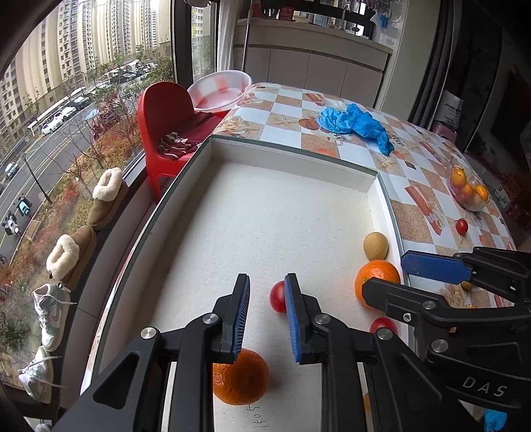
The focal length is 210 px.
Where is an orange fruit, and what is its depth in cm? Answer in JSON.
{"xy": [240, 383], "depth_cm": 8.4}
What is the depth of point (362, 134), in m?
0.324
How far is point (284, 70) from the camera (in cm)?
118.5
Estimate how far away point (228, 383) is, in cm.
8.2
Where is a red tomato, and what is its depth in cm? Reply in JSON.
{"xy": [277, 300], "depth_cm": 13.4}
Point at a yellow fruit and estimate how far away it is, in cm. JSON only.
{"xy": [375, 243], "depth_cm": 16.6}
